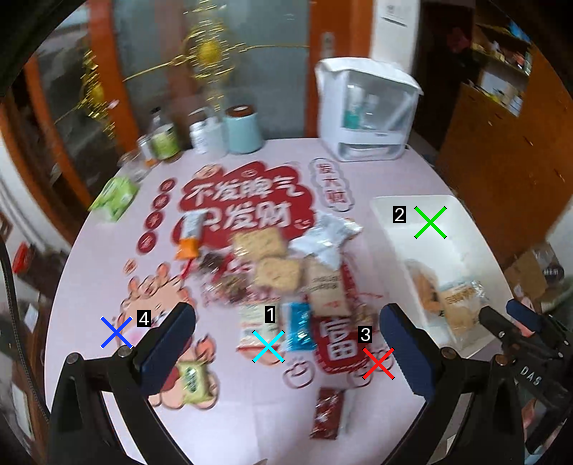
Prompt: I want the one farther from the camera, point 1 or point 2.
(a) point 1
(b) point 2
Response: (b)

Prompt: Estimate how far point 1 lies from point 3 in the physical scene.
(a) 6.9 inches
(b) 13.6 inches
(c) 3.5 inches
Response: (a)

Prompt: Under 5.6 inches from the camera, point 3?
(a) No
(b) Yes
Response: (a)

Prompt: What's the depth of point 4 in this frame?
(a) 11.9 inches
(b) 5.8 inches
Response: (a)

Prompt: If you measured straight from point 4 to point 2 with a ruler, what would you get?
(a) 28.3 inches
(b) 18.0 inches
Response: (a)

